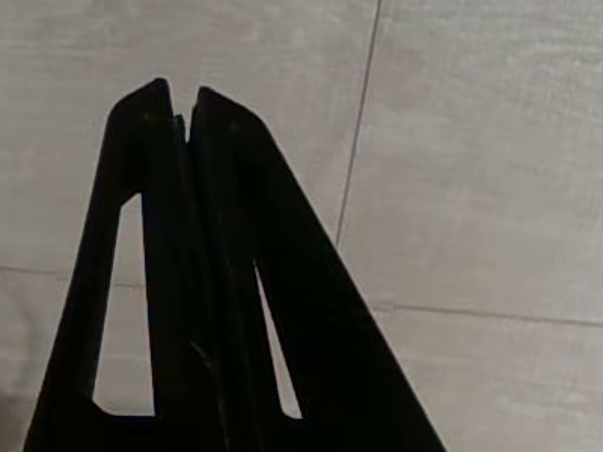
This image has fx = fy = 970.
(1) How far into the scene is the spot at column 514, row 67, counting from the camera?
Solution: 19.8 in
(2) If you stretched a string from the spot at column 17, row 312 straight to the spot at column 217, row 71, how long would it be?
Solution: 6.5 in
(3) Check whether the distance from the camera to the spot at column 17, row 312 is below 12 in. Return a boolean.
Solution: False
